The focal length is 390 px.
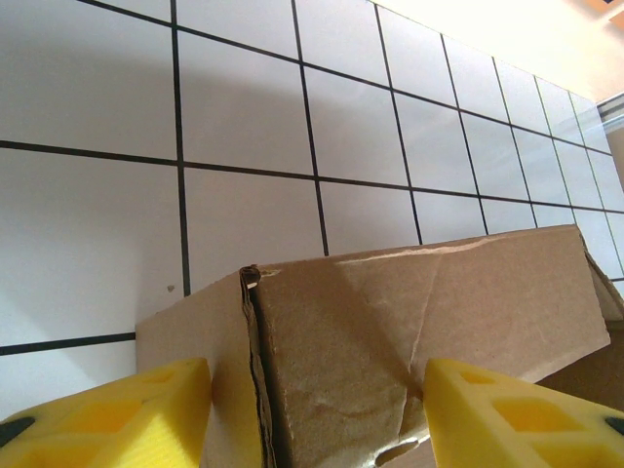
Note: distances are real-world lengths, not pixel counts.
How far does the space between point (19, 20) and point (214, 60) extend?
0.11 metres

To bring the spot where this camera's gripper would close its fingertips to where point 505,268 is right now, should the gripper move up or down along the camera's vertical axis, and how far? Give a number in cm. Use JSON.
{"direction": "up", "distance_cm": 2.3}

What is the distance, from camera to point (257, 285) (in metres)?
0.08

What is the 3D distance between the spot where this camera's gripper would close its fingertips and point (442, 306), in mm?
39

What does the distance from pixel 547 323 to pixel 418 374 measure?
6.6 centimetres

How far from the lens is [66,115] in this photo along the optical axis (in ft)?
0.69

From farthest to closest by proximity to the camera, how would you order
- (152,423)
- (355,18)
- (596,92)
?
(596,92)
(355,18)
(152,423)

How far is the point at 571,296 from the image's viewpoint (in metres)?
0.14

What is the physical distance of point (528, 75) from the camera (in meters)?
0.54

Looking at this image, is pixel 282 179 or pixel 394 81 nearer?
pixel 282 179

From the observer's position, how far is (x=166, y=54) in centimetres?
25.0

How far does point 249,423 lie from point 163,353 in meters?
0.08

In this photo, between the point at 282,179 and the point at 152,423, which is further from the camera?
the point at 282,179

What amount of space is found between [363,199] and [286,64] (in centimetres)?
12.2

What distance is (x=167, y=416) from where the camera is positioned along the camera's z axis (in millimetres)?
69

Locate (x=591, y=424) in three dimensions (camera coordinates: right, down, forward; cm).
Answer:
(4.5, 3.0, 6.2)

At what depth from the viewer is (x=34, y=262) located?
0.608 ft

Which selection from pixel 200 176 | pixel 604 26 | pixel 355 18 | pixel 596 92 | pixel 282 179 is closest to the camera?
pixel 200 176

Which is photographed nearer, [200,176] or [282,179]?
[200,176]

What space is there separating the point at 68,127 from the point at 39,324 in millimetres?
105

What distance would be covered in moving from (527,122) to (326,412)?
0.54 metres

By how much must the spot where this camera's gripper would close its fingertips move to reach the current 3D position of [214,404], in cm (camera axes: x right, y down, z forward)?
(-2.5, 0.7, 0.0)

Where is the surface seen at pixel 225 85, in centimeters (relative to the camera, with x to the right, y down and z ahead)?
(-5.9, -10.5, 26.8)

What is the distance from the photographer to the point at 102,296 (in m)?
0.20

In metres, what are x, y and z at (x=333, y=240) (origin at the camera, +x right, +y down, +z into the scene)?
(0.017, 0.003, 0.284)

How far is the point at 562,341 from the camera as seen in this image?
0.13 meters

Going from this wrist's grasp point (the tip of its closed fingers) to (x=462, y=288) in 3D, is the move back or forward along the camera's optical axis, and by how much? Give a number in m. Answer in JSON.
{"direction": "forward", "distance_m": 0.018}
